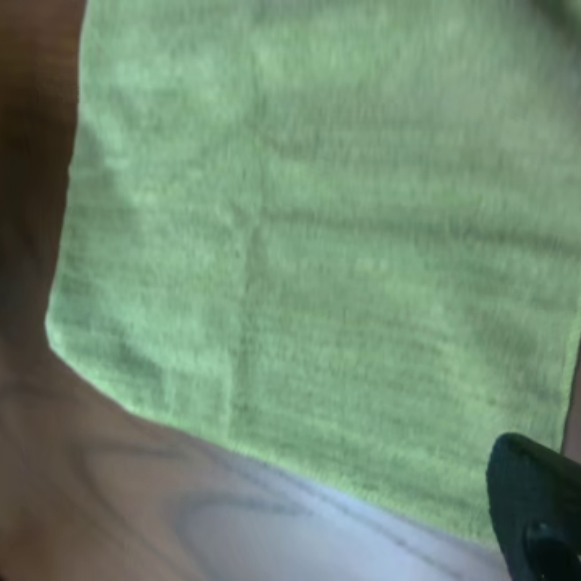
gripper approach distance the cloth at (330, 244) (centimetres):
17.3
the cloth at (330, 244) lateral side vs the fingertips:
right
